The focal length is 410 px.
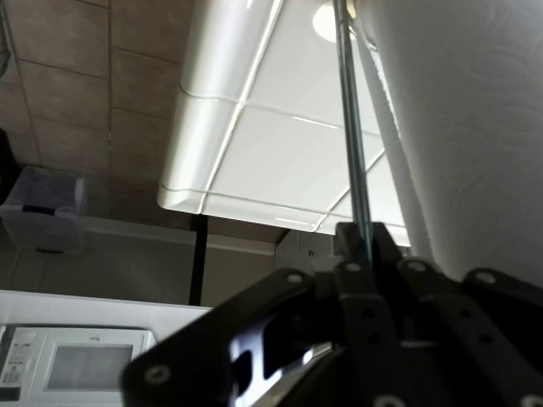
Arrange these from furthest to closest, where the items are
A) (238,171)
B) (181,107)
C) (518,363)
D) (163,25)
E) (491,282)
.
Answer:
(163,25) → (238,171) → (181,107) → (491,282) → (518,363)

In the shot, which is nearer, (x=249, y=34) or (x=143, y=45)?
(x=249, y=34)

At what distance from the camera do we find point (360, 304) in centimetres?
10.0

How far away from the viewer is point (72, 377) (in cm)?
156.8

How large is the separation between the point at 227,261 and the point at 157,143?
98.6cm

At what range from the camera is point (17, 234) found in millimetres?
1978

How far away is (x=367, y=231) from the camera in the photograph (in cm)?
15.5

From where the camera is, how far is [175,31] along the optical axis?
1.341m

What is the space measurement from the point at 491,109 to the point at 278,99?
22.4cm

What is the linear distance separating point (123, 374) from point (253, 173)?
37.2 centimetres

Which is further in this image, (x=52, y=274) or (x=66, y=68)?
(x=52, y=274)

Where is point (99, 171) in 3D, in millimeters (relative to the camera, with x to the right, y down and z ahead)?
(-801, -149, 1967)

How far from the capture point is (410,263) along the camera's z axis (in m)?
0.128

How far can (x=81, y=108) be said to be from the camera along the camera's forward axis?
64.13 inches

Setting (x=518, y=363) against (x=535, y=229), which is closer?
(x=518, y=363)

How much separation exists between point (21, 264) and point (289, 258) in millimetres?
1353

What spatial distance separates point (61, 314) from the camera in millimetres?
1545

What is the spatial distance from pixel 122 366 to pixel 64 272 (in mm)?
731

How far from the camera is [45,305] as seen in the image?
1485mm

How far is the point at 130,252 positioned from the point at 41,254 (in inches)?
16.70

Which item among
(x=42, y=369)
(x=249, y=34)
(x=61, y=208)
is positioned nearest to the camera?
(x=249, y=34)

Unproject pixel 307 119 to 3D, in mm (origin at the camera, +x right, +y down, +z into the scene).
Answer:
(33, -76, 375)

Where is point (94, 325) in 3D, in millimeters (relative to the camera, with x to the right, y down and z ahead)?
(-699, 484, 1661)
